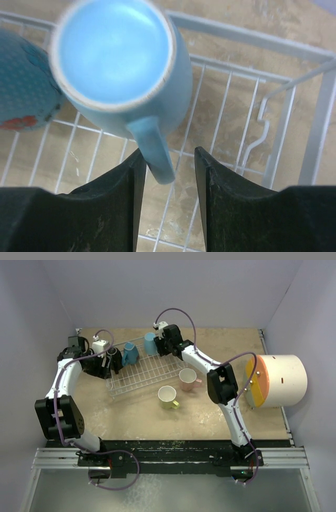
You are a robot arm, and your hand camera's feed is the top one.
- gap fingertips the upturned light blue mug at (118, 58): 76 mm
